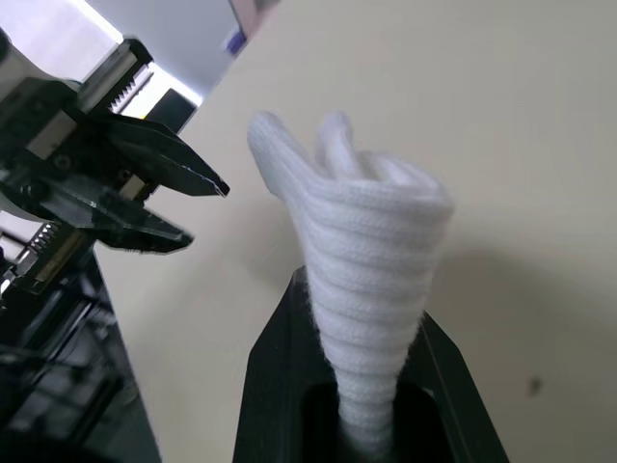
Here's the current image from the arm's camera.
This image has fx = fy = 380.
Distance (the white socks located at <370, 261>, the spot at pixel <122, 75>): 0.156 meters
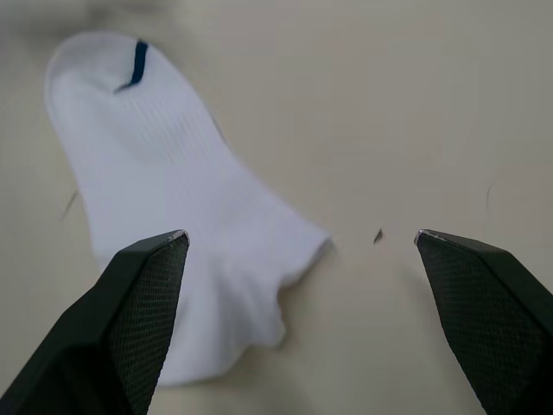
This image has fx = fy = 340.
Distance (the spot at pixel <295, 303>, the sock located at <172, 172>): 0.088 meters
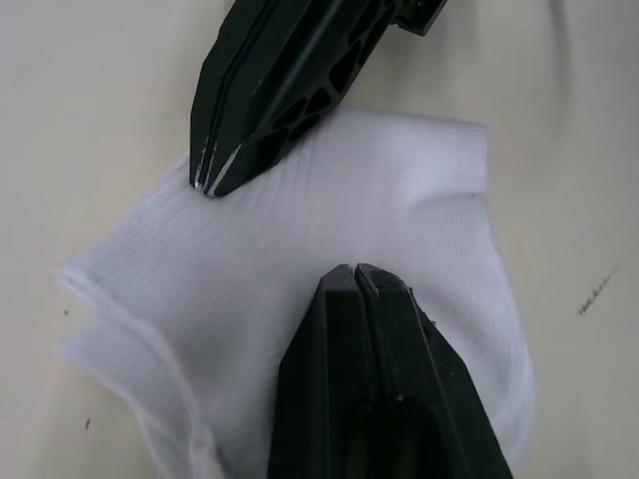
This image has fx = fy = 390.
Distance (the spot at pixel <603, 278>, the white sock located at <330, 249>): 0.077 meters
